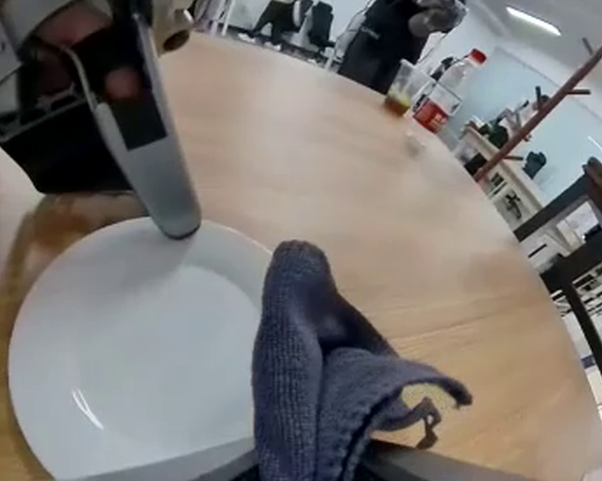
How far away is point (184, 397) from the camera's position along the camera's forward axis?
3.97 inches

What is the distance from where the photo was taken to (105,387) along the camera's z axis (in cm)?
9.0

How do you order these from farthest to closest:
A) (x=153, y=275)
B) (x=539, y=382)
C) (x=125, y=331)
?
(x=539, y=382), (x=153, y=275), (x=125, y=331)

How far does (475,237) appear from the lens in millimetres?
355

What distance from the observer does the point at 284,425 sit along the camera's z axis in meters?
0.069

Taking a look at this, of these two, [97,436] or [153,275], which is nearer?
[97,436]

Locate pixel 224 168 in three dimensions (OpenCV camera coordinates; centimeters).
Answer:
(-6.2, -6.1, 22.0)

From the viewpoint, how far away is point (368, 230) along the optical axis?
0.242 meters

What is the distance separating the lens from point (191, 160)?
21.2 cm

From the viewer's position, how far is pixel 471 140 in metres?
1.588

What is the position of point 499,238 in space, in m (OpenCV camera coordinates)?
(0.351, -0.019, 0.413)

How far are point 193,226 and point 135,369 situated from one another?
79 mm

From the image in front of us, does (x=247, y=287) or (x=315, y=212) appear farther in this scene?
(x=315, y=212)

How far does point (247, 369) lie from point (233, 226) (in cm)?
9.8

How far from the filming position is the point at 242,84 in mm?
369

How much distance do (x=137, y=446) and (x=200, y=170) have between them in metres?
0.190

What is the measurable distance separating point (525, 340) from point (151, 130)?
0.398 m

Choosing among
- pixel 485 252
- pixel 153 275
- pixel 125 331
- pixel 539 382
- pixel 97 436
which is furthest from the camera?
pixel 485 252

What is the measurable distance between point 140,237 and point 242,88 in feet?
1.004

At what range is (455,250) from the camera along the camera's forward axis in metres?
0.294

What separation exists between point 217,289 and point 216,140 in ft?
0.532

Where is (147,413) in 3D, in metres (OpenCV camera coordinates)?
(-0.069, 0.072, 0.090)

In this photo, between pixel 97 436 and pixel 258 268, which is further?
pixel 258 268
